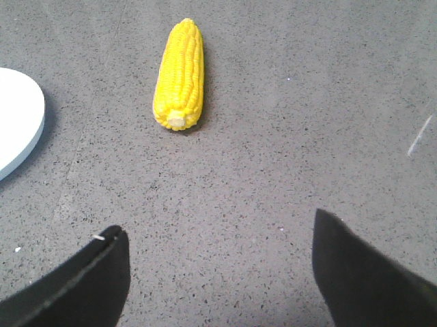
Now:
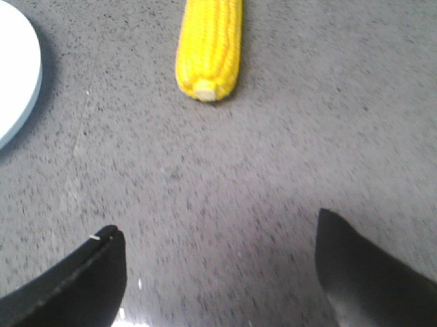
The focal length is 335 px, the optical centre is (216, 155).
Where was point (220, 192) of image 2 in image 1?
[191, 196]
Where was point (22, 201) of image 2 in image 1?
[21, 215]
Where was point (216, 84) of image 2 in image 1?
[185, 114]
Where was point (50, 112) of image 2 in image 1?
[50, 148]
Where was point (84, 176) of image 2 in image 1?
[76, 192]
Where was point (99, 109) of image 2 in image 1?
[90, 143]
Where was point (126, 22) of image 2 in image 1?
[114, 83]
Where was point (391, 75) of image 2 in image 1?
[324, 105]
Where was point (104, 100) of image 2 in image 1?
[95, 137]
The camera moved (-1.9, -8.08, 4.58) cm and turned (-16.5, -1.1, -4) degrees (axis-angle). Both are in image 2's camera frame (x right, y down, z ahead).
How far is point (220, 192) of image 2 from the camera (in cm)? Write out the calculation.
Match in image 1: (191, 196)
Lens distortion: small
Without the rotation = (191, 196) rotated by (16.5, 1.1, 4) degrees = (198, 97)
Parallax in y = 97 − 192 = -95 px
Pixels from centre = 97 − 155 = -58 px
Depth = (focal length × move down − pixels from centre × move ahead) / parallax = (335 × (-8.08) − (-58) × 4.58) / (-95) = (-2706.8 − (-265.64)) / (-95) = -2441.16 / (-95) = 25.7 cm
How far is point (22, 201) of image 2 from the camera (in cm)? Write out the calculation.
Match in image 1: (21, 215)
Lens distortion: small
Without the rotation = (21, 215) rotated by (16.5, 1.1, 4) degrees = (30, 104)
Parallax in y = 104 − 201 = -97 px
Pixels from centre = 104 − 155 = -51 px
Depth = (focal length × move down − pixels from centre × move ahead) / parallax = (335 × (-8.08) − (-51) × 4.58) / (-97) = (-2706.8 − (-233.58)) / (-97) = -2473.22 / (-97) = 25.5 cm
